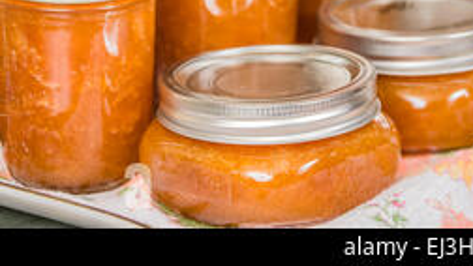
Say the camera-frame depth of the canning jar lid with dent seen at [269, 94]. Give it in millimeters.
Roughly 754 mm.
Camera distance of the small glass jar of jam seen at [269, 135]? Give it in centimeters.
Around 73.3 cm.
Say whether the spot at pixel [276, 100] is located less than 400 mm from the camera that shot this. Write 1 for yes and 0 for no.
0
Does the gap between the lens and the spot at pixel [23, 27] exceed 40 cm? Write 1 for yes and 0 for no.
1
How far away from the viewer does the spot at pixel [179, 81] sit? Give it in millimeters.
Its depth is about 758 mm.
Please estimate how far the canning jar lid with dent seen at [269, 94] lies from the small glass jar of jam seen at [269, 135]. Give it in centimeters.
About 2.4 cm apart.
